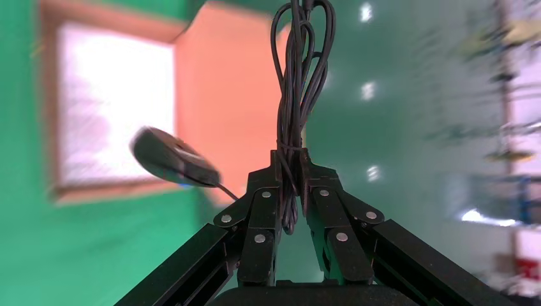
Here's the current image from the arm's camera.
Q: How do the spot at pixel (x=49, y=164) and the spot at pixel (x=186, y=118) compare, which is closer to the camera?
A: the spot at pixel (x=49, y=164)
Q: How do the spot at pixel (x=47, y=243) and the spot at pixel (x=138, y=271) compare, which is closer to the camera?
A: the spot at pixel (x=47, y=243)
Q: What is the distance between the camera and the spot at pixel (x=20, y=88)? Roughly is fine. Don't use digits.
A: thirty-three centimetres
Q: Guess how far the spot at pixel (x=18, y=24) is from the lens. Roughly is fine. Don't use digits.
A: thirty-three centimetres
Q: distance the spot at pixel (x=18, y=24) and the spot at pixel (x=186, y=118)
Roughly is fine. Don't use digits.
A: twenty-two centimetres
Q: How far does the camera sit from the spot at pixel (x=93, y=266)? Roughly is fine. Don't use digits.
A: thirty-seven centimetres
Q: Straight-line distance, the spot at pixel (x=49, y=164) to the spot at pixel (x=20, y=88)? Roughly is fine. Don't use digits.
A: nine centimetres
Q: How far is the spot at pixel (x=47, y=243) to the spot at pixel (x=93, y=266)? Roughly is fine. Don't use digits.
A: six centimetres
